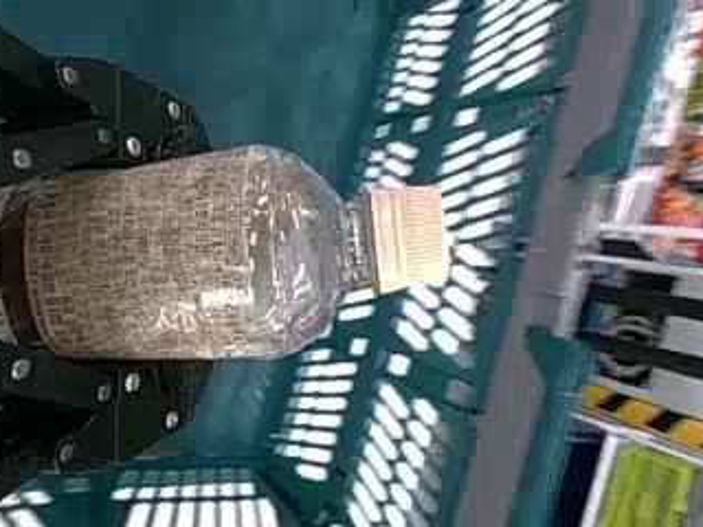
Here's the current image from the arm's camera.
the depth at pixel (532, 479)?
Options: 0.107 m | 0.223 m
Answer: 0.223 m
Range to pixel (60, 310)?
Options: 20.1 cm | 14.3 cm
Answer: 14.3 cm
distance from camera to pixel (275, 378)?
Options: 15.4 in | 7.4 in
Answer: 15.4 in
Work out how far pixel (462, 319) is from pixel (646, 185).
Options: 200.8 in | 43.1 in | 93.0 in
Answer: 43.1 in
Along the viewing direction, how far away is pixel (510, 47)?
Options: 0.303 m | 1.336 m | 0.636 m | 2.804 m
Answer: 0.303 m
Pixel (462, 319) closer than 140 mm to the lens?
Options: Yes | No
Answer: No
